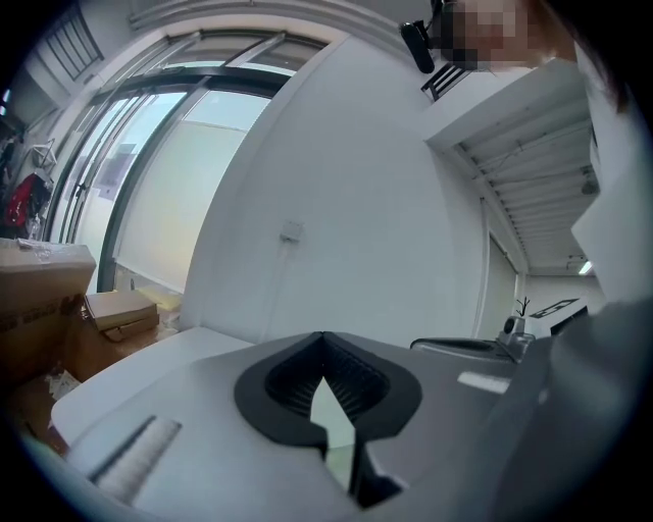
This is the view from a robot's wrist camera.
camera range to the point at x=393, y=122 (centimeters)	90.6
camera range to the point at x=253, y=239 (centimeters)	60.6
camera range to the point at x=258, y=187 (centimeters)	62.0
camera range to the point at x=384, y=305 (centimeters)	76.4
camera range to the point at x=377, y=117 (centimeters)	85.8
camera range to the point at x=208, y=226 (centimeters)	53.5
